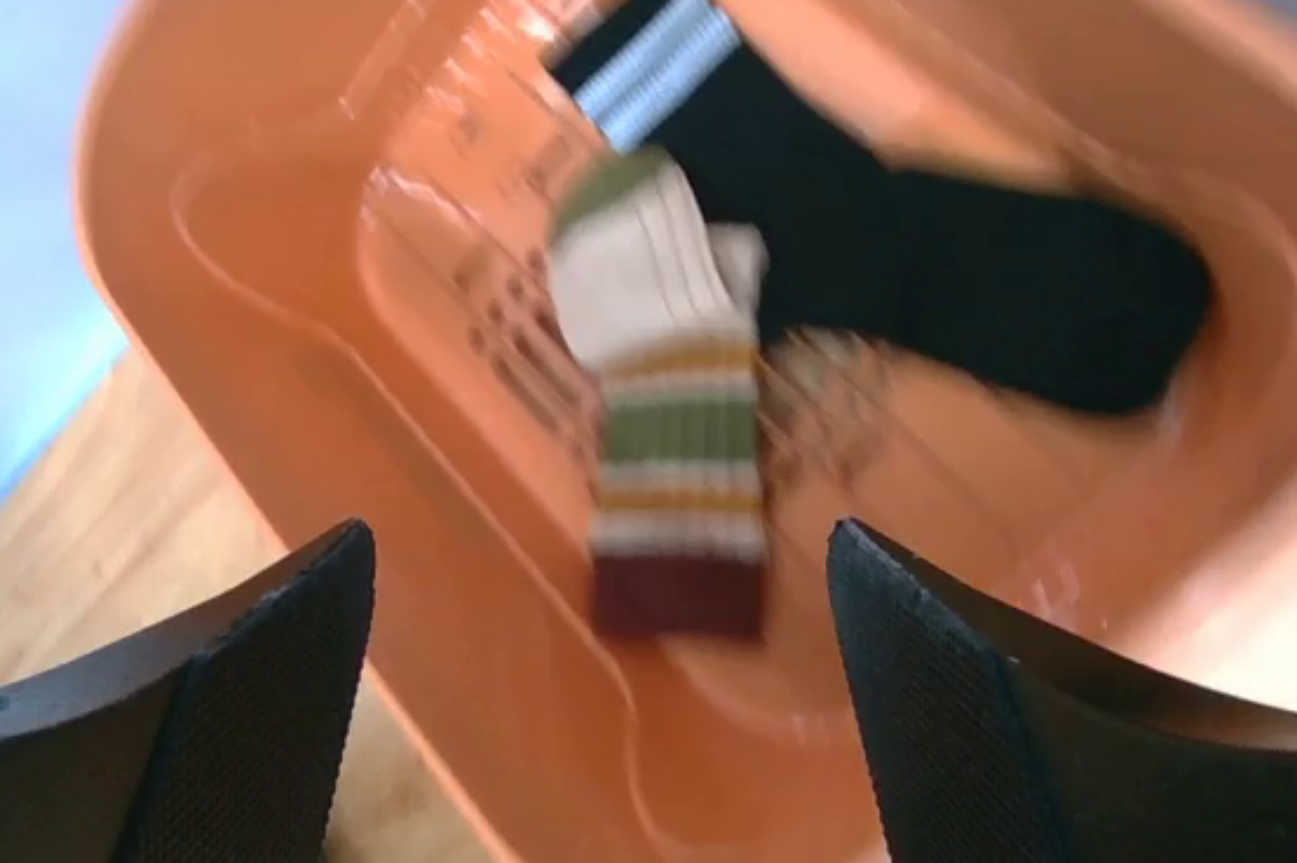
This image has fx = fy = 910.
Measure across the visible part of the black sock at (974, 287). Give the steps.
Physical span ≈ 20.2 cm
Edge pixels: (673, 158), (1172, 373)
Span in the image = sqrt((1172 - 673)^2 + (373 - 158)^2) = 543 px
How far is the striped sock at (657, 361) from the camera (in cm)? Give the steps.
Physical span ≈ 20.0 cm
Edge pixels: (656, 151), (660, 631)
Span in the image = sqrt((660 - 656)^2 + (631 - 151)^2) = 480 px
Depth = focal length * physical span / span in the image = 910 * 20.0 / 480 = 37.9 cm
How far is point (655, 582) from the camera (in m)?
0.370
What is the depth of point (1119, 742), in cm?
6.3
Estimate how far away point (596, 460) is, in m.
0.404
